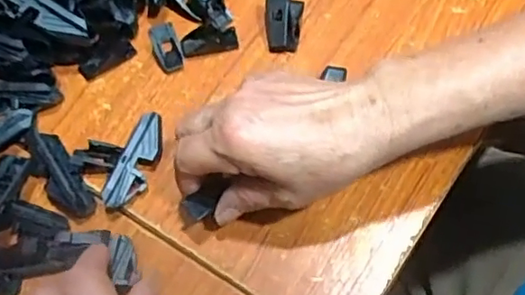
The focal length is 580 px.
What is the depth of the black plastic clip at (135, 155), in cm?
39.7
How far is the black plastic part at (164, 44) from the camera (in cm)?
42.8
